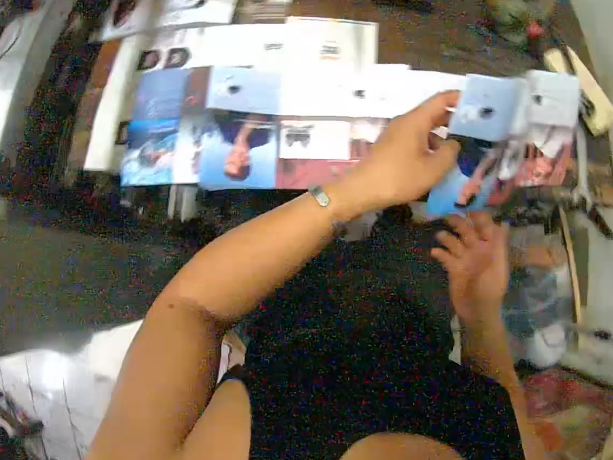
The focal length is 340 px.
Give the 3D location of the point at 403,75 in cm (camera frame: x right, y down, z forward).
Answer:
(14.3, -22.9, 44.8)

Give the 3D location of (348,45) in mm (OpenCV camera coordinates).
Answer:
(64, -296, 479)

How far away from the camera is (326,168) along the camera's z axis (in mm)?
465

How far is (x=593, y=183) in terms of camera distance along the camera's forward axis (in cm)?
42.7

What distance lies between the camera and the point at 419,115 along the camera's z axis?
0.292 meters

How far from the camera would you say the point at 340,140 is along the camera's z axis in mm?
453

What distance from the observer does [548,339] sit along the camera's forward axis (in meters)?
0.755

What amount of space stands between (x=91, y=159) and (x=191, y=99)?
207mm

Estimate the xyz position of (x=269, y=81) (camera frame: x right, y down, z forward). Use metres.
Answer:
(-0.056, -0.216, 0.454)

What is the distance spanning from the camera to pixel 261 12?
48.3cm

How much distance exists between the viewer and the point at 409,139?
0.296 metres

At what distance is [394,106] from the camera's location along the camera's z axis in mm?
444

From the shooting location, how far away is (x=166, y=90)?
0.469m
